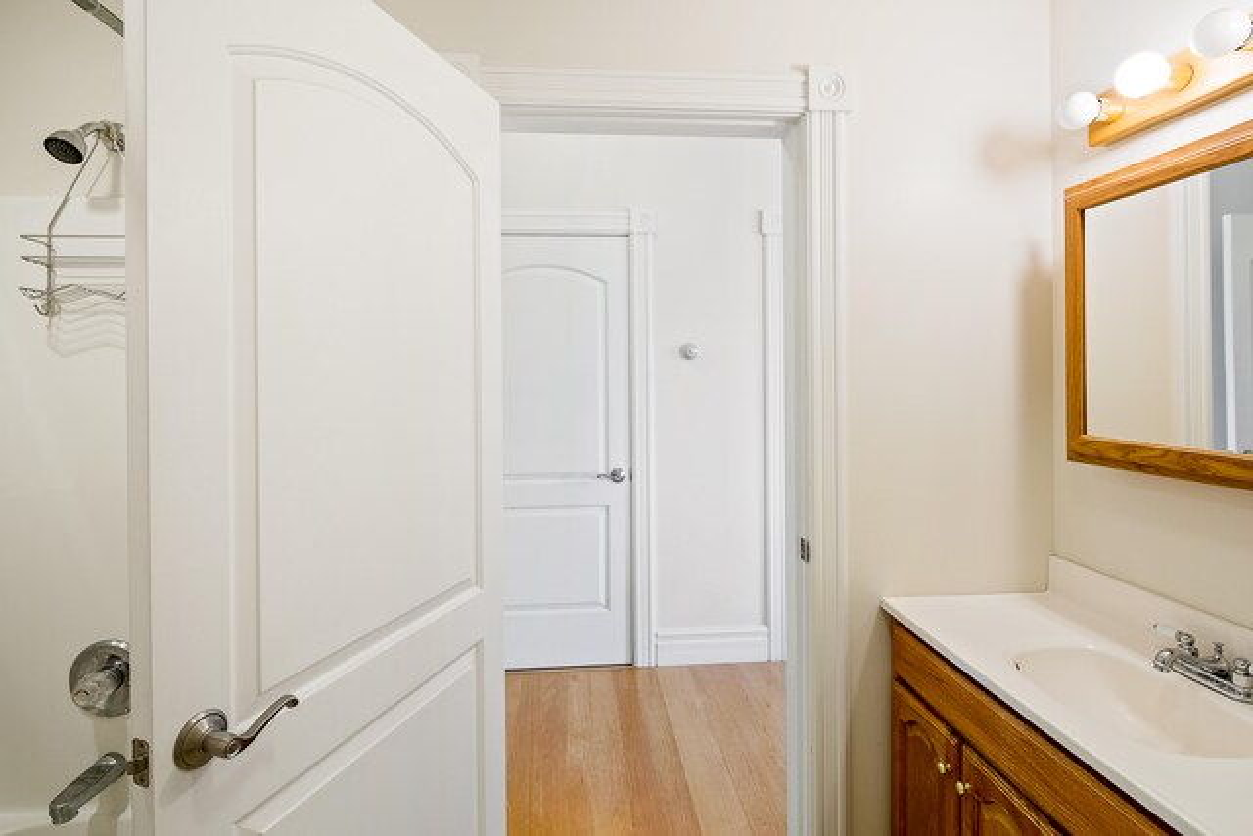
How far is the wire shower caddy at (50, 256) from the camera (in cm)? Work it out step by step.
Endpoints: (101, 124), (104, 302)
Actual size ≈ 36.5 cm
Apparent size = √((104 - 101)² + (302 - 124)²) = 178 px
Focal length ≈ 630 px
Distance = focal length × actual size / apparent size = 630 × 36.5 / 178 = 129.2 cm
